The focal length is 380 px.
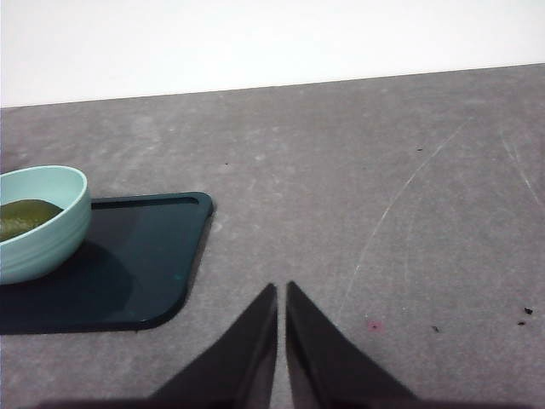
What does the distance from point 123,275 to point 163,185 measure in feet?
0.48

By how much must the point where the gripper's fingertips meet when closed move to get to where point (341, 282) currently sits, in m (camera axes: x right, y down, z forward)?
(0.044, 0.028, 0.158)

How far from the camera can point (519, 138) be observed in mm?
441

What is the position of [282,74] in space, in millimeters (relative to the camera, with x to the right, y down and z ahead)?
(5, -227, 678)

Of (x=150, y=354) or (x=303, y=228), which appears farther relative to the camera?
(x=303, y=228)

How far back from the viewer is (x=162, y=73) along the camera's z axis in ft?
2.24

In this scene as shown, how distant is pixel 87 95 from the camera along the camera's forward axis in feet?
2.33

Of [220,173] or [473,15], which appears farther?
[473,15]

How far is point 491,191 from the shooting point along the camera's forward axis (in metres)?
0.36

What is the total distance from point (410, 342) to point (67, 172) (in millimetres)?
307

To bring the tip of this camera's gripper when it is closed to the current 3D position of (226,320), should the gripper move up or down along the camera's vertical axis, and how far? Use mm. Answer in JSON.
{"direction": "down", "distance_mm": 50}

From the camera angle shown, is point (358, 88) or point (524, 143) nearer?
point (524, 143)

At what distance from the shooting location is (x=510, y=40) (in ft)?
2.09

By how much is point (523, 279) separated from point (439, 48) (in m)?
0.50

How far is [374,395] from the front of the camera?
6.6 cm

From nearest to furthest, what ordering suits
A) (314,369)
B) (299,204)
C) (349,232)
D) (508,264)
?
1. (314,369)
2. (508,264)
3. (349,232)
4. (299,204)

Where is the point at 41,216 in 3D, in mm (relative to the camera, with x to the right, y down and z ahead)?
(-184, 10, 298)

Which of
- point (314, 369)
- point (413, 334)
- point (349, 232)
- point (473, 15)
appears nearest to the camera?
point (314, 369)

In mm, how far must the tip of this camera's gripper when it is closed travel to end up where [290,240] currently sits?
203

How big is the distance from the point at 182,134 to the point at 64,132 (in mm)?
200

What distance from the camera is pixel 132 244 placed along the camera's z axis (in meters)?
0.34

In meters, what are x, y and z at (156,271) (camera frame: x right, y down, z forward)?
(-0.097, 0.054, 0.304)

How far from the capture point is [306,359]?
0.08 m

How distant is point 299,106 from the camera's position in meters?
0.59

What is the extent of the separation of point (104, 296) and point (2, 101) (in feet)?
2.10

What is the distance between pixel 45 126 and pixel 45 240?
43.3cm

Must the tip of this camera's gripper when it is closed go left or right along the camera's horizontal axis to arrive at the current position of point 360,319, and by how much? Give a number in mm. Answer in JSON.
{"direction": "right", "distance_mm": 52}
